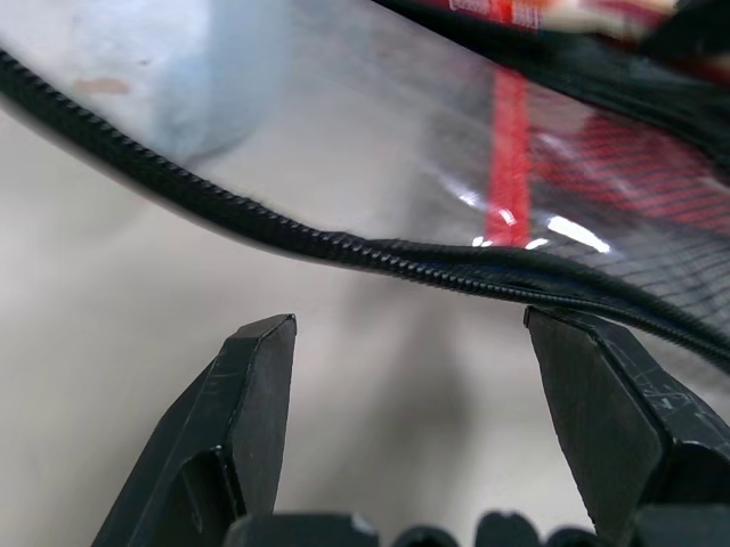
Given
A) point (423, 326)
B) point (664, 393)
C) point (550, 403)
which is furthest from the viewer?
point (423, 326)

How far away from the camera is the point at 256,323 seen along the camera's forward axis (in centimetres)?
9.4

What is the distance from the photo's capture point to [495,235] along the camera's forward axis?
12.9 cm

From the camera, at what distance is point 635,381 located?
0.218ft

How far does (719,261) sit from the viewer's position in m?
0.135

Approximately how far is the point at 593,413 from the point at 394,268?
0.041 meters

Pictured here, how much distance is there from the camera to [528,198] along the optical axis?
132 millimetres

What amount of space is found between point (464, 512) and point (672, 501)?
0.056 m

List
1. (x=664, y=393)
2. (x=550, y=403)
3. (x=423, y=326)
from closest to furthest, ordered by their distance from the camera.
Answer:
(x=664, y=393) < (x=550, y=403) < (x=423, y=326)

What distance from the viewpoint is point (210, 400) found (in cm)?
6.7

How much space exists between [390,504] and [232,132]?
13.8 cm

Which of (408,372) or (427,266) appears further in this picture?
(408,372)

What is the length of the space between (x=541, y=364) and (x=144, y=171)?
0.276 feet

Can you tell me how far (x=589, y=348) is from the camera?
0.076 meters

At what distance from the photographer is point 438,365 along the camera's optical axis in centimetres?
12.8

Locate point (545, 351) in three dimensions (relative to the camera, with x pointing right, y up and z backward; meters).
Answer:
(0.037, -0.016, -0.092)

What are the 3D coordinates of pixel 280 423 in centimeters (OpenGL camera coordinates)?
(-1.6, -2.8, -8.5)

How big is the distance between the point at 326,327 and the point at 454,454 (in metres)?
0.048

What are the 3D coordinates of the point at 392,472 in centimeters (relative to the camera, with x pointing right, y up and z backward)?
(0.7, -4.9, -11.1)

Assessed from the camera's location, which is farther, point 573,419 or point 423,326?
point 423,326

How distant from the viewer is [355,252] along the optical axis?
75 mm

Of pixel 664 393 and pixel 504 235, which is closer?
pixel 664 393
